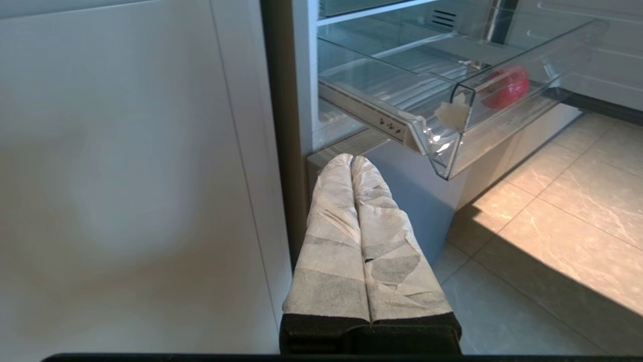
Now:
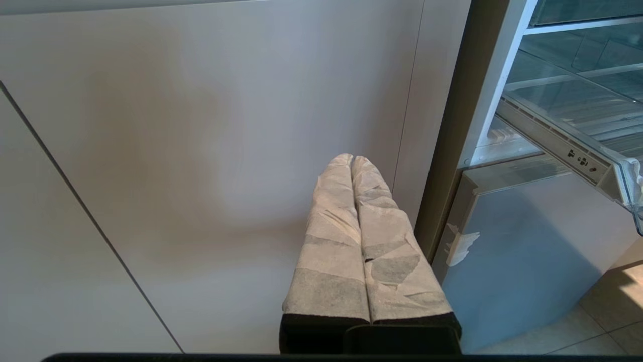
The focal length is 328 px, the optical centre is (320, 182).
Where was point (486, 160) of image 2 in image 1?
[326, 142]
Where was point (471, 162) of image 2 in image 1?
[313, 146]
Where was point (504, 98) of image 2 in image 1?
[324, 84]
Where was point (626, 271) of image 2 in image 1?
[473, 204]
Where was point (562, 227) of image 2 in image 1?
[407, 183]
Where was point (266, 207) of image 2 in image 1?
[111, 246]
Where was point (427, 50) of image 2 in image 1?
[231, 51]
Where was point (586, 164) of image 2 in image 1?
[393, 128]
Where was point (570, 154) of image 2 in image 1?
[381, 121]
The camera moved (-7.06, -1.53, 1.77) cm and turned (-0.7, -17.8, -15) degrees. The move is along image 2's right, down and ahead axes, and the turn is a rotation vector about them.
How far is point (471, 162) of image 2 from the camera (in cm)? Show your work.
In image 1: (313, 146)
Lens distortion: small
With the camera's turn undone = (313, 146) rotated by (0.7, 17.8, 15) degrees = (427, 153)
Shift in x = 427 - 471 = -44 px
Pixels from centre = 427 - 320 = 107 px
Depth = (focal length * move right - pixels from centre * move ahead) / shift = (328 * (-7.06) - 107 * 1.77) / (-44) = (-2315.68 - 189.39) / (-44) = -2505.07 / (-44) = 56.9 cm
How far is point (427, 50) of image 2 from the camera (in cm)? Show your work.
In image 1: (231, 51)
Lens distortion: small
With the camera's turn undone = (231, 51) rotated by (0.7, 17.8, 15) degrees = (370, 44)
Shift in x = 370 - 427 = -57 px
Pixels from centre = 370 - 320 = 50 px
Depth = (focal length * move right - pixels from centre * move ahead) / shift = (328 * (-7.06) - 50 * 1.77) / (-57) = (-2315.68 - 88.5) / (-57) = -2404.18 / (-57) = 42.2 cm
